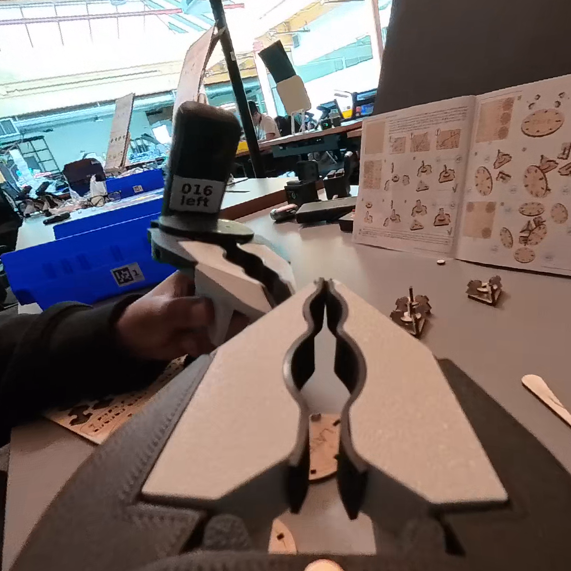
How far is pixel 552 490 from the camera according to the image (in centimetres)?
5.8

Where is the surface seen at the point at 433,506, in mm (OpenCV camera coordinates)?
(24, 36, 58)

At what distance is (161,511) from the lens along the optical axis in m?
0.06

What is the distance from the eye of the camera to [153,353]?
1.055 feet

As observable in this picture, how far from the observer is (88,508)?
0.208 feet

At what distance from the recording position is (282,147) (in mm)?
3364

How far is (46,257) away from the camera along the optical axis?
58.1cm

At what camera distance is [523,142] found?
1.167 feet

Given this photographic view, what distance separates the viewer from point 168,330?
0.964 ft

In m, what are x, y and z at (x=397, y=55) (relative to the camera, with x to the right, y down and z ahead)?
(0.156, -0.303, 0.532)

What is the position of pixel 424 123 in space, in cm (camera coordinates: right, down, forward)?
(16.6, -18.5, 45.2)

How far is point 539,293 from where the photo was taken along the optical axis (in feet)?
1.04

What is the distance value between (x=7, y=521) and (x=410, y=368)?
283 millimetres
